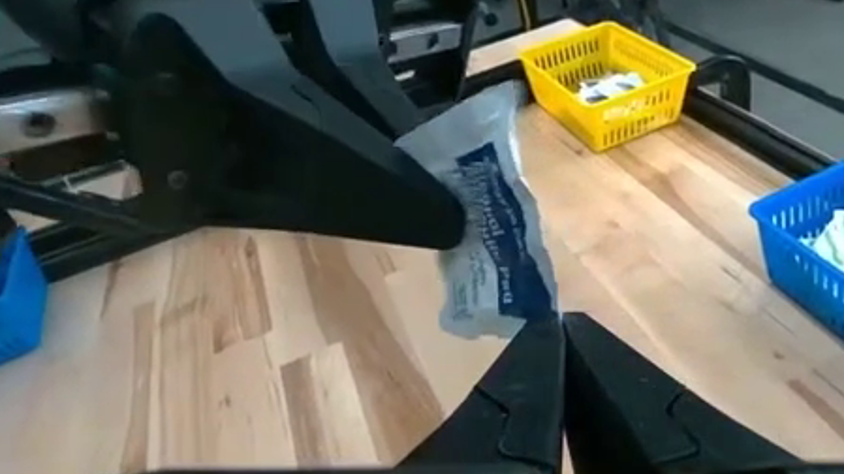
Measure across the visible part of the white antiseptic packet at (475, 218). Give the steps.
True size: about 5.0 cm
Opposite edges: (458, 104), (493, 333)
Size in pixels = sqrt((493 - 458)^2 + (333 - 104)^2) = 232 px
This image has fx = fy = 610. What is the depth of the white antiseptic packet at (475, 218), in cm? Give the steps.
Distance = focal length * true size / size in pixels = 610 * 5.0 / 232 = 13.1 cm
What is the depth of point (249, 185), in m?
0.147
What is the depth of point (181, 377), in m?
0.426
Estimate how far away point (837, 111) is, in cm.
207.9
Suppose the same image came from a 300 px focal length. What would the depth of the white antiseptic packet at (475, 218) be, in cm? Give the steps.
Distance = focal length * true size / size in pixels = 300 * 5.0 / 232 = 6.5 cm
